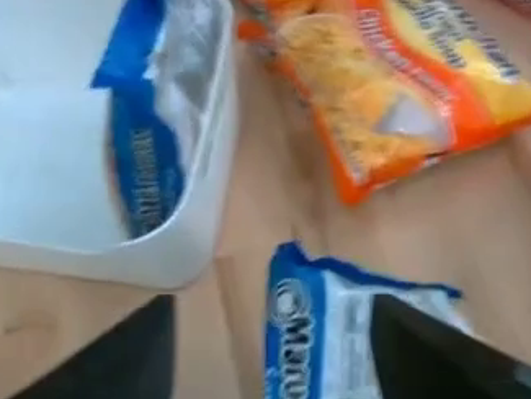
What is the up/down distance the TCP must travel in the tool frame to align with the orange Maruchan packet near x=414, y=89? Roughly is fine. Move 3 centimeters up.
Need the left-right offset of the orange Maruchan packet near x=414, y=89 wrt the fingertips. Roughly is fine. That's 7 centimeters to the right.
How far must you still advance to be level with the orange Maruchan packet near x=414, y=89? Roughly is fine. Roughly 17 centimeters ahead of the tips.
